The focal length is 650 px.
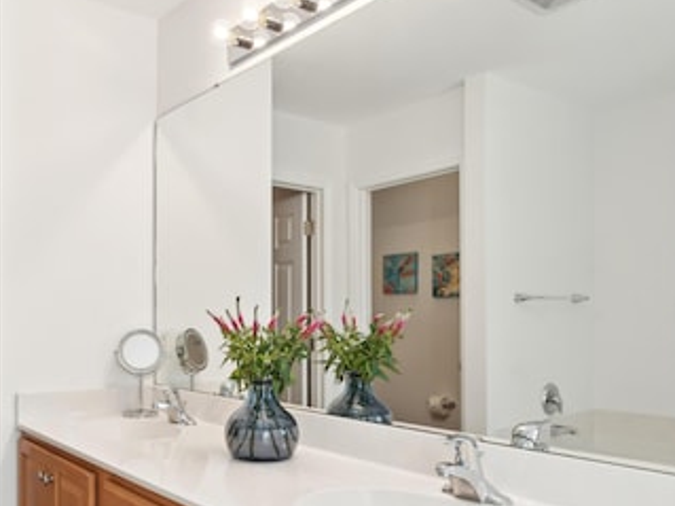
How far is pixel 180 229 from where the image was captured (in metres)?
2.42

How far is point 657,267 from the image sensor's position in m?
1.29

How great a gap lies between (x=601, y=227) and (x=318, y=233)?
81 centimetres

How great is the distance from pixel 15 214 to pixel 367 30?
1293 millimetres

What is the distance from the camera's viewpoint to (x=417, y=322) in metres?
1.68

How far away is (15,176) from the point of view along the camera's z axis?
7.03 feet

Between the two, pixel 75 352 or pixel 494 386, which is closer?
pixel 494 386

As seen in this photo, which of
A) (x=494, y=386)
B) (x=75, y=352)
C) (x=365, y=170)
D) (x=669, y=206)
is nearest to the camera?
(x=669, y=206)

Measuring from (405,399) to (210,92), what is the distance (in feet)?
4.28

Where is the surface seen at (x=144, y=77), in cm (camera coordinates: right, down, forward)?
(-77, -69, 257)

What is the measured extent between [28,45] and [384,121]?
1.34 metres

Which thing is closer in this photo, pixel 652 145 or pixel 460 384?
pixel 652 145

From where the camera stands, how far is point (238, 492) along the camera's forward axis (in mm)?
1313

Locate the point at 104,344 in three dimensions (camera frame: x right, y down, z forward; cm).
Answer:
(-89, 34, 234)

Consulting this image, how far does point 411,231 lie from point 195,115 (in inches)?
42.5

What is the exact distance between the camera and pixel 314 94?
199 centimetres

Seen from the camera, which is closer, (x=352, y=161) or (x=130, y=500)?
(x=130, y=500)

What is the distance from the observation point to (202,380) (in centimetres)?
230

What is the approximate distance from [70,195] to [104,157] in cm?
21

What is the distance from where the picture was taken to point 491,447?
144cm

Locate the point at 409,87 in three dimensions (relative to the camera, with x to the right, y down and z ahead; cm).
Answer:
(17, -41, 174)

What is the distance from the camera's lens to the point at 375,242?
179 cm

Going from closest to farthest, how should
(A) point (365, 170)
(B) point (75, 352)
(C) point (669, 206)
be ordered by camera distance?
(C) point (669, 206) → (A) point (365, 170) → (B) point (75, 352)
